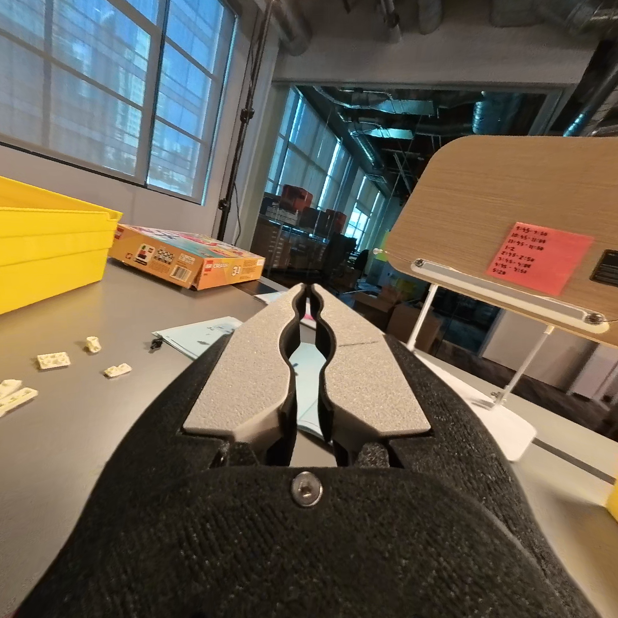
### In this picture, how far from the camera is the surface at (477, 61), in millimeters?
About 2158 mm

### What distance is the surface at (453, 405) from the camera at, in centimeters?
About 7 cm

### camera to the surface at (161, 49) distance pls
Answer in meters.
About 2.48 m

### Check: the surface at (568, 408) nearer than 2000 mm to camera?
No

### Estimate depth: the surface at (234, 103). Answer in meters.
About 3.19 m

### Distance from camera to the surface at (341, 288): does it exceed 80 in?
Yes

